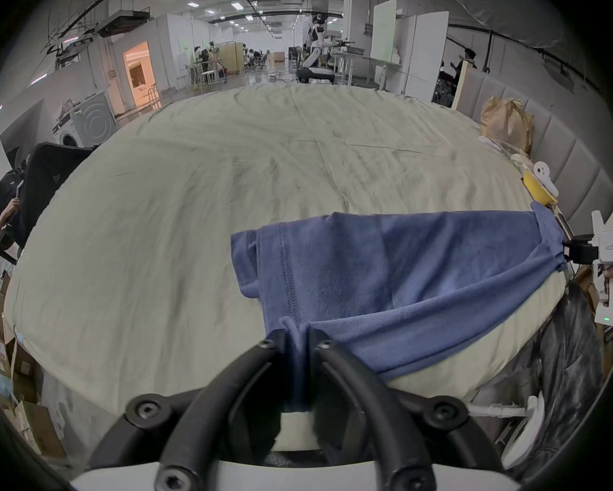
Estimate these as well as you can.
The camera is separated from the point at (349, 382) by 6.1 cm.
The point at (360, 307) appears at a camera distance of 13.0 cm.
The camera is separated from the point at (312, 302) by 12.6 cm.
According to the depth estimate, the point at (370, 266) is 14.4 cm from the camera.
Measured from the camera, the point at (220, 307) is 14.1 cm away.
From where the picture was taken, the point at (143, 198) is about 21.9 cm away.
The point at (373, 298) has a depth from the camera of 13.4 cm.
